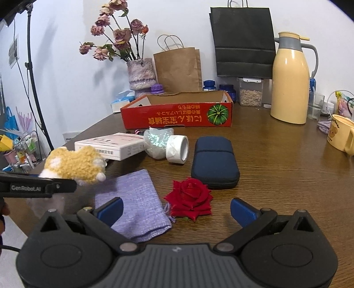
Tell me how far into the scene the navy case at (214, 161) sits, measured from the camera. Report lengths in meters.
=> 0.257 meters
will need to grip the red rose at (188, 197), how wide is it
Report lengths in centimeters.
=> 5.2 centimeters
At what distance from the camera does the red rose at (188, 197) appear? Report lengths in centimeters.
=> 19.0 centimeters
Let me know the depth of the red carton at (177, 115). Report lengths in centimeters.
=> 45.2 centimeters
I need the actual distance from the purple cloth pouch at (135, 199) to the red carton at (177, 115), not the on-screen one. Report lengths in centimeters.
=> 29.1 centimeters
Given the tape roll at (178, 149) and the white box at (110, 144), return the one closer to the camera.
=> the white box
